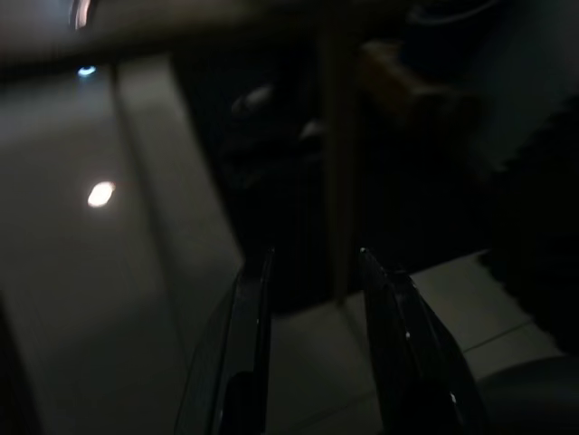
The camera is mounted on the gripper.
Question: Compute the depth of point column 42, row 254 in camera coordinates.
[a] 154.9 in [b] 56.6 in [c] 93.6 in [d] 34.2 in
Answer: [d] 34.2 in

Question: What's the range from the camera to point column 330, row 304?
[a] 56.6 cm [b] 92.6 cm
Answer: [b] 92.6 cm

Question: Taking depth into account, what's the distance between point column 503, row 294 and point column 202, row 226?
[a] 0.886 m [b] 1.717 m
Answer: [a] 0.886 m

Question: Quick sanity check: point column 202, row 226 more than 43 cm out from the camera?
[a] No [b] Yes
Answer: [b] Yes

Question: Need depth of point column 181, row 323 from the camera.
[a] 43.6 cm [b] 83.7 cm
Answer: [b] 83.7 cm

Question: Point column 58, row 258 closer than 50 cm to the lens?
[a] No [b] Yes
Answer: [a] No

